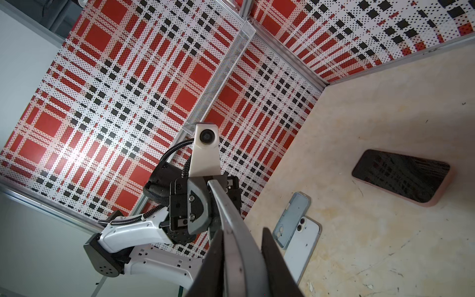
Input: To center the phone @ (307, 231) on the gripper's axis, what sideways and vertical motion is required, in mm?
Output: Right 169 millimeters / down 276 millimeters.
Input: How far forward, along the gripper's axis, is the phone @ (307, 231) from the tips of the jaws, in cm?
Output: About 21.4 centimeters.
